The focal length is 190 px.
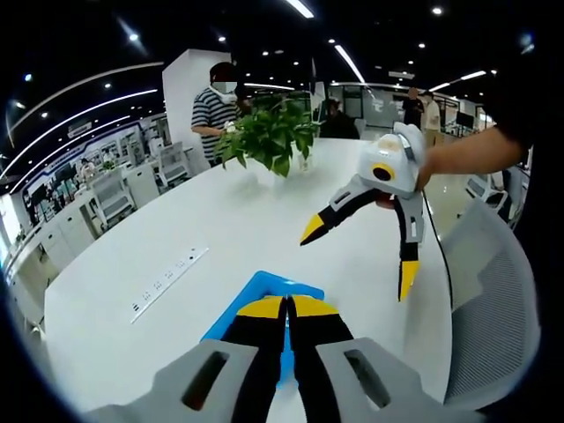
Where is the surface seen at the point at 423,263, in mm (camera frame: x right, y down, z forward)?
(308, 115, 322)

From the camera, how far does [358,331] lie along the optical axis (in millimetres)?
235

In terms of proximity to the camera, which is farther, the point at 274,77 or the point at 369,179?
the point at 274,77

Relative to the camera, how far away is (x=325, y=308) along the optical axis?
8.6 cm

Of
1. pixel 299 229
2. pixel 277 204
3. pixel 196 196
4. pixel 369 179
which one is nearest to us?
pixel 369 179

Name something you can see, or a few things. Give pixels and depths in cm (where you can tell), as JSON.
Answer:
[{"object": "black-and-white striped shirt", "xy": [212, 109]}, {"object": "green plant", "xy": [269, 132], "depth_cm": 57.8}]

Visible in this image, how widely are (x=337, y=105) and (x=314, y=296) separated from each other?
2.122 meters

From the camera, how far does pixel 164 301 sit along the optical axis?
30.0 cm

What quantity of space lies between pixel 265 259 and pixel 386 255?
0.275 metres

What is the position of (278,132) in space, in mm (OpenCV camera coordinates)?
(-23, -261, 570)

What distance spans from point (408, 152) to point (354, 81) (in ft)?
20.391

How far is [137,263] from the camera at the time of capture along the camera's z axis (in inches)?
15.60

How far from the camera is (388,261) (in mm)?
354

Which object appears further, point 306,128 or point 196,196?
point 196,196

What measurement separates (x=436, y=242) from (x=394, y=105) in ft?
19.963

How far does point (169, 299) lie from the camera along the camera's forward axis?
30.8cm

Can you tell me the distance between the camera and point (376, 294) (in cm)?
29.0

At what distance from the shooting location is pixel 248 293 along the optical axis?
0.930ft
